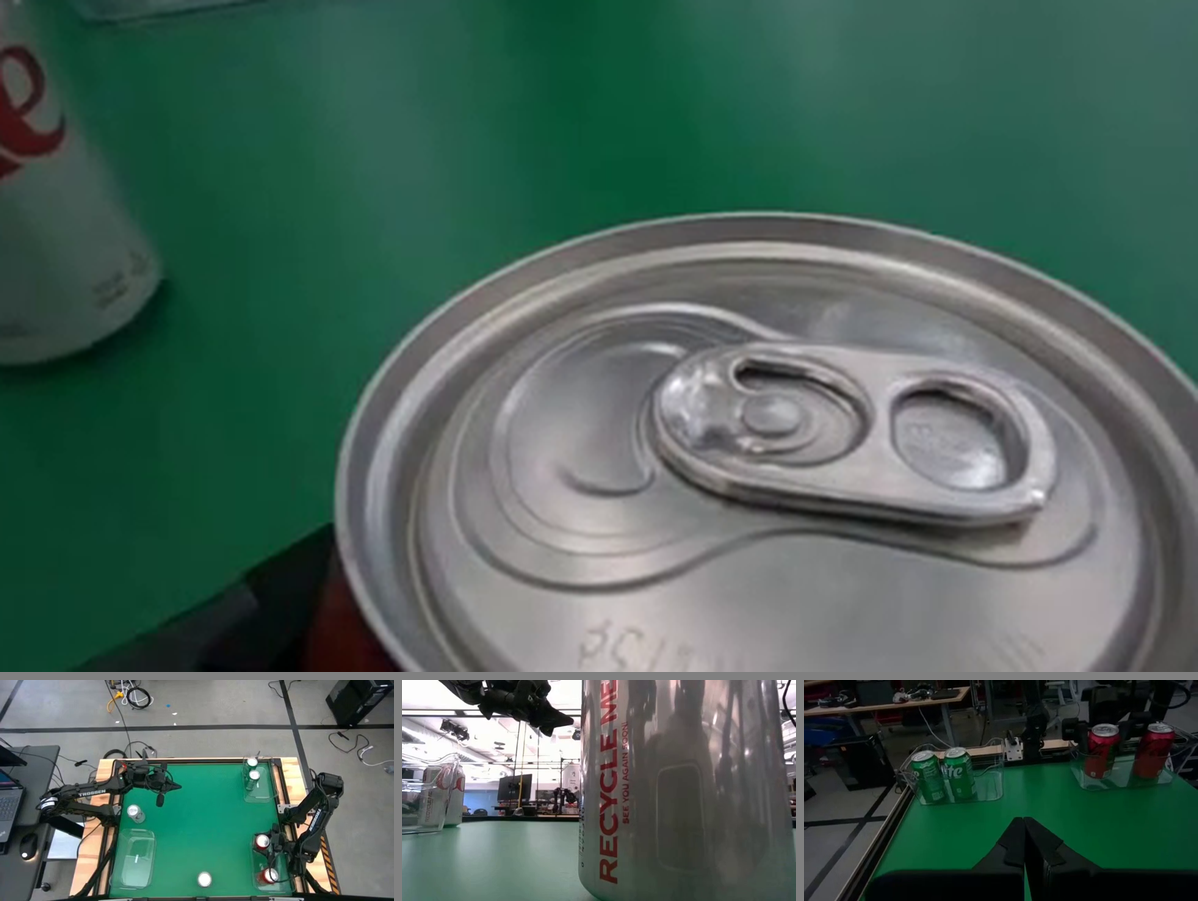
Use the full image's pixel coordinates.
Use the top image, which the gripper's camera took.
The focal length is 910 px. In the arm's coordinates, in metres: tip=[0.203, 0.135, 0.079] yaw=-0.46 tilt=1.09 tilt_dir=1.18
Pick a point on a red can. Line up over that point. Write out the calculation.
Red can: pixel (790, 531)
Going straight down, the gripper lands at: (717, 490)
Error right in the picture ≈ 0.005 m
Error up in the picture ≈ -0.026 m
Picture right, in the arm's axes = (cos(yaw), sin(yaw)) = (cos(-0.46), sin(-0.46)) = (0.896, -0.444)
Picture up, in the arm's axes = (-sin(yaw), cos(yaw)) = (0.444, 0.896)
Move = error right × picture right + error up × picture up = 0.005 × (0.896, -0.444) + (-0.026) × (0.444, 0.896) = (-0.007, -0.026) m
Goal = tip + move = (0.203, 0.135) + (-0.007, -0.026) = (0.196, 0.109) m
Distance to move = √((-0.007)² + (-0.026)²) = 0.027 m
Already lined up (within 0.02 m)? 0.027 ≥ 0.02, so no
